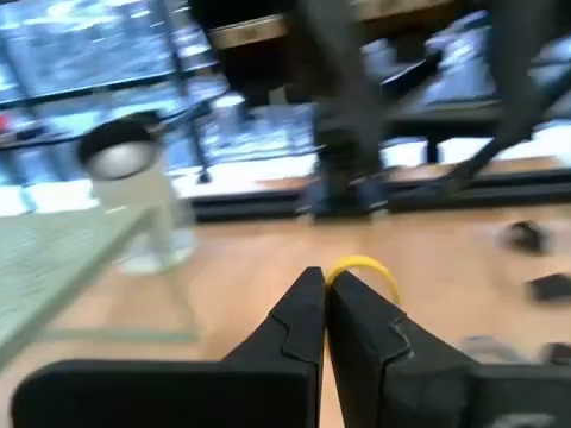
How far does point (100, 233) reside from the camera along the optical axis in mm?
293

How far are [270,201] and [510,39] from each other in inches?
20.41

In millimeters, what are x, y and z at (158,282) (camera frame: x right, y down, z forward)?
(-165, 89, 500)

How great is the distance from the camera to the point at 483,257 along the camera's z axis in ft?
1.42

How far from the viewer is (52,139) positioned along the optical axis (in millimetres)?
1991

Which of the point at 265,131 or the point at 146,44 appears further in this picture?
the point at 146,44

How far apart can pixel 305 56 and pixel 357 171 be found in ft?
1.31

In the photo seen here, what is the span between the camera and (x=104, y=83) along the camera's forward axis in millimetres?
3240

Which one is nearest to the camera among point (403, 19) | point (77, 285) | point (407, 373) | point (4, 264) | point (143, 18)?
point (407, 373)

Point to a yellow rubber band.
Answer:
[364,274]

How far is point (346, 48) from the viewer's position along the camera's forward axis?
132 mm

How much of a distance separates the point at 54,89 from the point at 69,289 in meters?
3.77

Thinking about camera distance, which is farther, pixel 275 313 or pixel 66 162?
pixel 66 162

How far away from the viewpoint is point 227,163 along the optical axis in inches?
106.24

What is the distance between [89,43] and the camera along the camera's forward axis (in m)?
3.12

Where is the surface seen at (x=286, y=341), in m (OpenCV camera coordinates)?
(0.000, 0.021, 0.064)

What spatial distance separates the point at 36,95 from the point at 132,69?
947 mm

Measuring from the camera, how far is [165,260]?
0.35m
